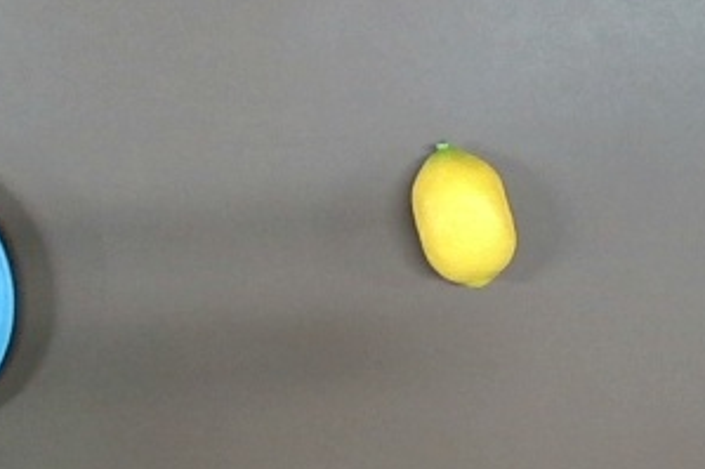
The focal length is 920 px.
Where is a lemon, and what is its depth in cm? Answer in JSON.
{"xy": [458, 199], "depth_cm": 54.4}
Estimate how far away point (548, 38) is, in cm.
59.0
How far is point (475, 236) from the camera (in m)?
0.543
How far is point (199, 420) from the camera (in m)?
0.629
